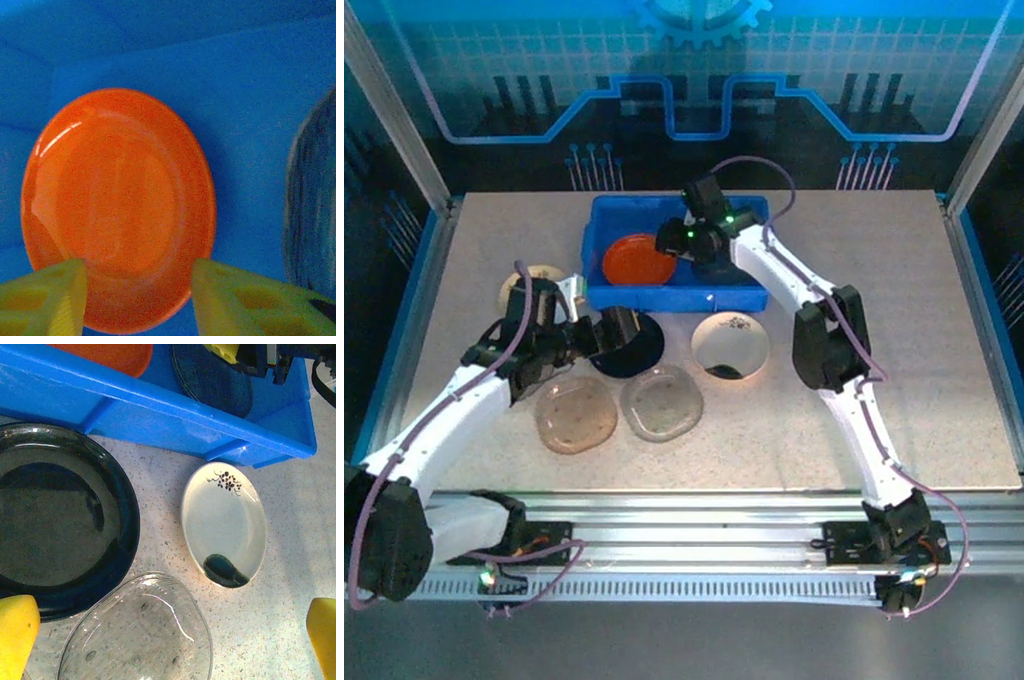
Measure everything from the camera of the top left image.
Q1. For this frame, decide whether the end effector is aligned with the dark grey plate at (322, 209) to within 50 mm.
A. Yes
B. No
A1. B

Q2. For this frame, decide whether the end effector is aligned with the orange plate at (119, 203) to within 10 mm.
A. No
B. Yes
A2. A

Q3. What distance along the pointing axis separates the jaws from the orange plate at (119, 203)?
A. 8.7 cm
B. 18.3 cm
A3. A

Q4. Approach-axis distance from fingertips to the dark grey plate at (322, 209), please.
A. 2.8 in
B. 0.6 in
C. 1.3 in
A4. C

